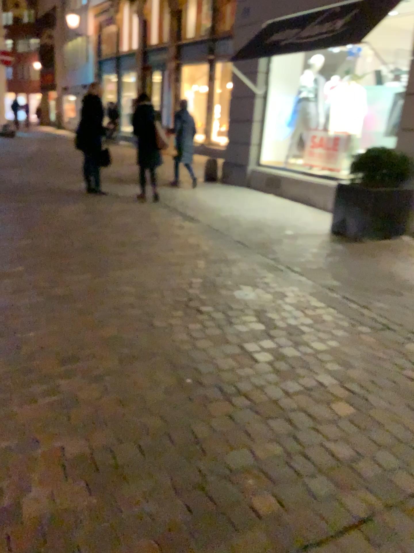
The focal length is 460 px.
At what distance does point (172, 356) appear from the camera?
250 cm

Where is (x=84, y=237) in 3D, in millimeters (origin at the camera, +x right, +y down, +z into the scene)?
(-1207, -324, 4598)

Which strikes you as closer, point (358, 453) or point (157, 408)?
point (358, 453)

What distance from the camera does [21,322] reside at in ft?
9.20

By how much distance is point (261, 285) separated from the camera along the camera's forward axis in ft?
12.3

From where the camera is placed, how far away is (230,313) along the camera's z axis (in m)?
3.14

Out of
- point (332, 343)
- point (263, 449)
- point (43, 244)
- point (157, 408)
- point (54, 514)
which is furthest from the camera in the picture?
point (43, 244)

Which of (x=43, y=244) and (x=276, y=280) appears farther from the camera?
(x=43, y=244)

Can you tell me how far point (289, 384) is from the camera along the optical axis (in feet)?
7.66

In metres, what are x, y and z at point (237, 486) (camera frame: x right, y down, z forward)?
(0.11, 0.76, 1.65)

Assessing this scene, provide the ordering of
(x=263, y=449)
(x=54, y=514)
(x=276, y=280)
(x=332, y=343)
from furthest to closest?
(x=276, y=280) → (x=332, y=343) → (x=263, y=449) → (x=54, y=514)

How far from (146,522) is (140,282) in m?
2.19

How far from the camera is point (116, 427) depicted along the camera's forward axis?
191cm

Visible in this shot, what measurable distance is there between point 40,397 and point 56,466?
46cm

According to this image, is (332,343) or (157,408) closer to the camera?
(157,408)

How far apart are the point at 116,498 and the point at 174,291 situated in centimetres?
195

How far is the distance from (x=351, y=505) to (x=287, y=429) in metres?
0.43

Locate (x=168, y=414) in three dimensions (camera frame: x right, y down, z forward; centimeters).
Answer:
(-16, 63, 202)

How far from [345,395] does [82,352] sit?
4.51 ft

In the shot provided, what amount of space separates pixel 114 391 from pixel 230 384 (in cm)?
56

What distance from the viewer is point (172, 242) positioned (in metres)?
4.73

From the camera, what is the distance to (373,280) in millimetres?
4102

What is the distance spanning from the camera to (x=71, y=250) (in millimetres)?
4188
